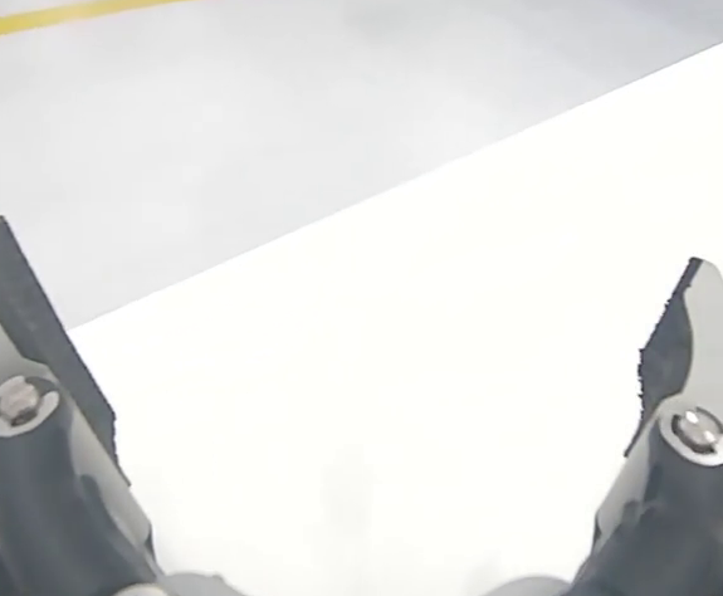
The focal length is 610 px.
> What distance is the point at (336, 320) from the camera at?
about 308 mm
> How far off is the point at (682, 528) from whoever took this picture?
about 76 mm
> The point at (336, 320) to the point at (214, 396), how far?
about 72 mm
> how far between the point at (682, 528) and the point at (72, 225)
about 1195 mm
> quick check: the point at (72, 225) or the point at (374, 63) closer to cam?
the point at (72, 225)
